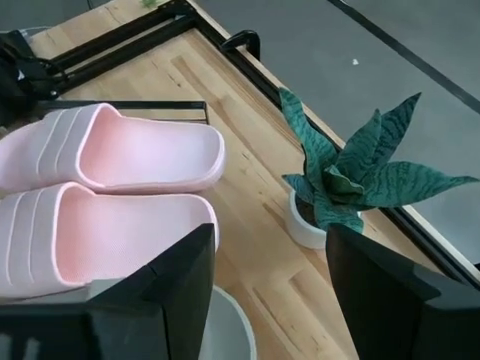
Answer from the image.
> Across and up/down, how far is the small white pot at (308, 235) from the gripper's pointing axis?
Right 3.0 inches and down 6.6 inches.
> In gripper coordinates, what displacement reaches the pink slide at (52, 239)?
Left 6.9 inches, down 3.4 inches and forward 5.6 inches.
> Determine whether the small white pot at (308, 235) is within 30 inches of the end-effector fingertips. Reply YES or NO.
YES.
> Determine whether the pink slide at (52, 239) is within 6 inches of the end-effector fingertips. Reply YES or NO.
NO.
